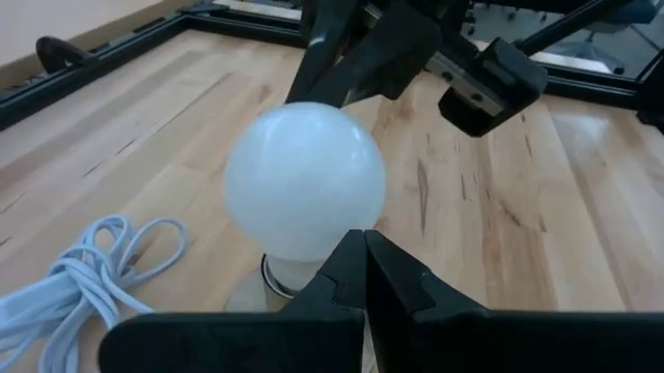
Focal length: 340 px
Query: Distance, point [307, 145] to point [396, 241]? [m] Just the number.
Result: 0.178
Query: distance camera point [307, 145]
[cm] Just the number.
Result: 12.1
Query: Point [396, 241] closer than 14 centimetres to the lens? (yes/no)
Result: no
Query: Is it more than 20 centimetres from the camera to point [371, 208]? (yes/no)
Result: no
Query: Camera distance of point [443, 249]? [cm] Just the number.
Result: 27.5
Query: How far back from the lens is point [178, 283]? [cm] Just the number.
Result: 23.8
